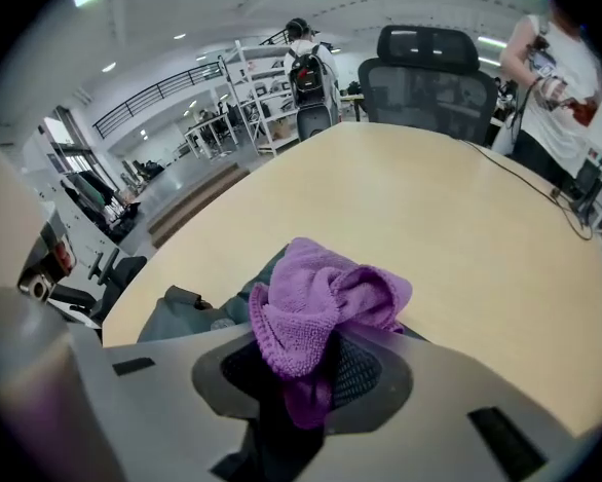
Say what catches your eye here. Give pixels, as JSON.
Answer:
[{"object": "purple cloth", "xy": [325, 301]}]

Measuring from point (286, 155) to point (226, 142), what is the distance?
464.6 cm

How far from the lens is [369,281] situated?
0.082 m

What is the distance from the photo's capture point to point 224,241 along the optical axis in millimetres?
222

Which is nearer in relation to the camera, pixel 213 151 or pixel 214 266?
pixel 214 266

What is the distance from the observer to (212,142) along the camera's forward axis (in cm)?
360.3

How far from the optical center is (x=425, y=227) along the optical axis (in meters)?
0.154

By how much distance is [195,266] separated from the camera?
0.668ft

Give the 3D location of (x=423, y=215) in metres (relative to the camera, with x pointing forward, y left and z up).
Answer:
(0.166, -0.156, 0.034)

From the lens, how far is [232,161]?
2.580 m

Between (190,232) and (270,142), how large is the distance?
9.546 feet

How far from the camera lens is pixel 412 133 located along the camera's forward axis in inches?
14.56

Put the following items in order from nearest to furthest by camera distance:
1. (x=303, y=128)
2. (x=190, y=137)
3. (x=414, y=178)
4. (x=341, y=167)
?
(x=414, y=178)
(x=341, y=167)
(x=303, y=128)
(x=190, y=137)

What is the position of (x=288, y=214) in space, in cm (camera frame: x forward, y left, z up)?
(22.5, 1.9, 3.9)

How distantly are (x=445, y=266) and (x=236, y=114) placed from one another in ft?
15.762

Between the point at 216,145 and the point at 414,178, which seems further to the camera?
the point at 216,145

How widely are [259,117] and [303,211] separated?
2.966 metres

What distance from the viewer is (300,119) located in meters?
1.188
